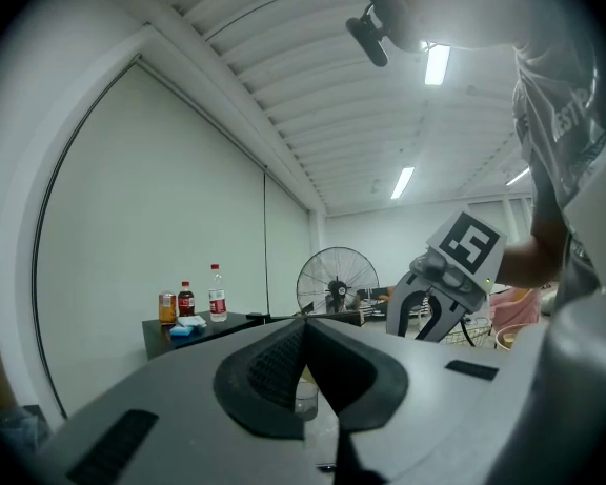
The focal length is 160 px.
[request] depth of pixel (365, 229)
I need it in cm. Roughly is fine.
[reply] About 356 cm from the camera.
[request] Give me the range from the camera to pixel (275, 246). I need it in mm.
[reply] About 1983 mm from the camera.
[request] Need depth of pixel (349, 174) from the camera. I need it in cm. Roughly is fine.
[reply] About 259 cm.
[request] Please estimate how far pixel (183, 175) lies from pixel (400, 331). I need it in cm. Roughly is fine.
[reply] It comes to 130 cm.
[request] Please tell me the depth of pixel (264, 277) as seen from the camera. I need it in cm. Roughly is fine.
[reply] Maybe 168 cm.
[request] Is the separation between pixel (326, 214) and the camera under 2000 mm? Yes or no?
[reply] No
